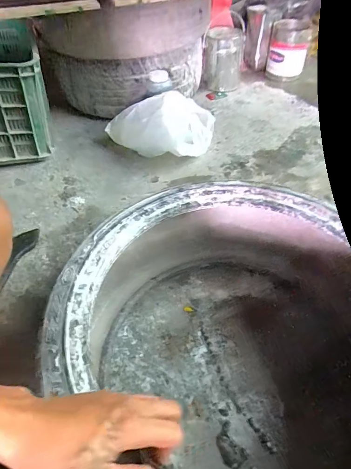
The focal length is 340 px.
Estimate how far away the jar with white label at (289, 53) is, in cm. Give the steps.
Edges: (294, 18), (283, 80)
Real size ≈ 26.9 cm
Apparent size = √((294 - 283)² + (80 - 18)²) = 63 px
Depth = focal length × real size / apparent size = 340 × 26.9 / 63 = 145.2 cm
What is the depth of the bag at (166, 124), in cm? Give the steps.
Edges: (104, 129), (214, 128)
Real size ≈ 35.8 cm
Apparent size = √((214 - 104)² + (129 - 128)²) = 110 px
Depth = focal length × real size / apparent size = 340 × 35.8 / 110 = 110.7 cm
